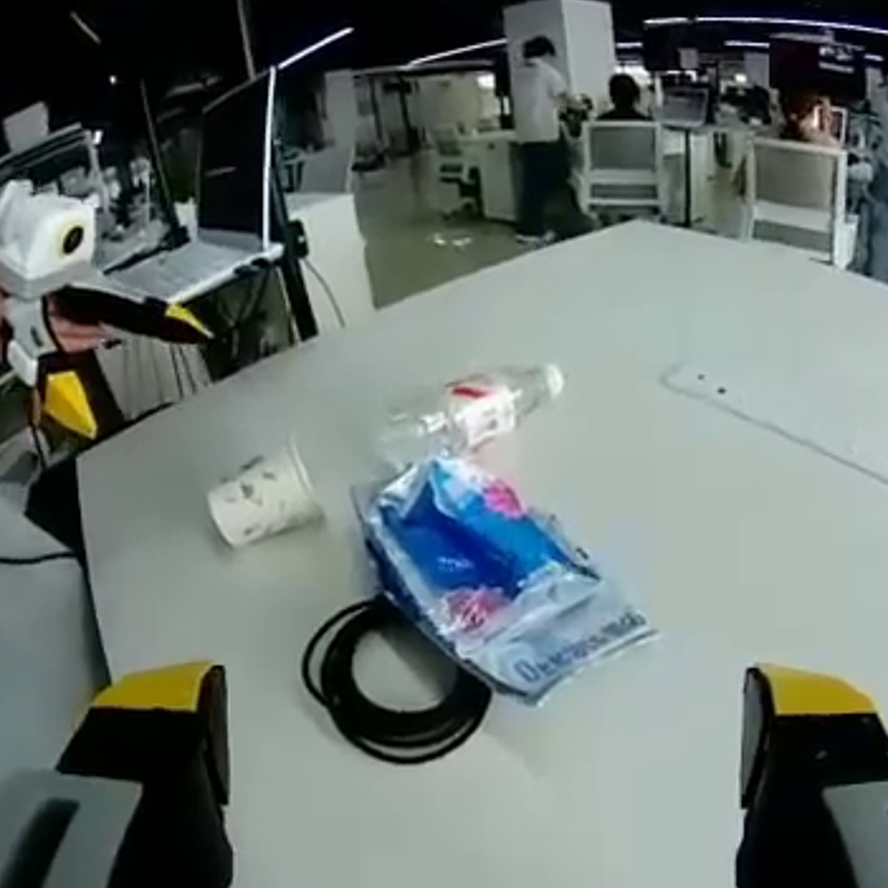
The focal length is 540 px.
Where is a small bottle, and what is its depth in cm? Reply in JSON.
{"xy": [481, 406], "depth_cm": 45.0}
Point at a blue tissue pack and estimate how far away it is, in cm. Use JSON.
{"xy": [481, 570], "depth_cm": 29.8}
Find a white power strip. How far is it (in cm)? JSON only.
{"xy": [775, 406], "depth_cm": 47.4}
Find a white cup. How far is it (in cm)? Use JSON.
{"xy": [269, 499], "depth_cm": 37.9}
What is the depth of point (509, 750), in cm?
24.9
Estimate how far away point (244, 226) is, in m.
0.643
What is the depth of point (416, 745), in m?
0.252
